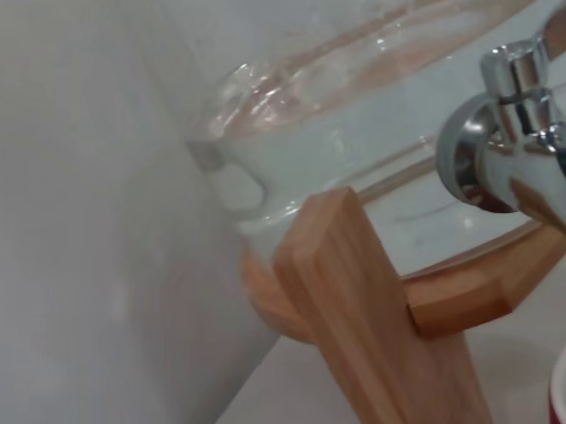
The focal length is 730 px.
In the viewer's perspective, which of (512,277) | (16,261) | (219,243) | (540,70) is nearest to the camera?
(540,70)

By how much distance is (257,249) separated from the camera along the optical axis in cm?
27.0

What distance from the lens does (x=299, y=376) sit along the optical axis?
1.285ft

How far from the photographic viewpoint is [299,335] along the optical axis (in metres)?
0.242

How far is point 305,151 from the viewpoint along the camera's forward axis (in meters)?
0.219

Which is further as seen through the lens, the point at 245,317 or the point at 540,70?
the point at 245,317

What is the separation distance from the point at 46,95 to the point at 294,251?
0.207 meters

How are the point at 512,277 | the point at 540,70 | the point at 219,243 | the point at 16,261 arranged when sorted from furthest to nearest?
1. the point at 219,243
2. the point at 16,261
3. the point at 512,277
4. the point at 540,70

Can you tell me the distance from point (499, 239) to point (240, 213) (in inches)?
3.40

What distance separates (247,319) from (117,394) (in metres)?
0.099

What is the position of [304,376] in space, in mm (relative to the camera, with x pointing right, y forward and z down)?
(11, 390, 87)

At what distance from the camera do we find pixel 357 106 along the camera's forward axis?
0.679ft

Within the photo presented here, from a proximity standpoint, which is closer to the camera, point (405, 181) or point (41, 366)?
point (405, 181)

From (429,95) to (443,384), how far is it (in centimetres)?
8.6

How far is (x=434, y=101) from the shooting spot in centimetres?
20.1

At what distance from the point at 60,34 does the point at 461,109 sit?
0.230 m

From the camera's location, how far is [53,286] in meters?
0.340

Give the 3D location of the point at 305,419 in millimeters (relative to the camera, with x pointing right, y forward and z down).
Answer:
(11, 360, 101)

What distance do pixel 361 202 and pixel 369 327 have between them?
4.4cm

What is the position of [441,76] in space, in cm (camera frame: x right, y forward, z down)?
(4.2, 19.6, -3.6)

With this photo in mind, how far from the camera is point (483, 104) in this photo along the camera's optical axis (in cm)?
19.0

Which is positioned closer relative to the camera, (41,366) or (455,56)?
(455,56)

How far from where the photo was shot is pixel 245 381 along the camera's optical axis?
42.2cm
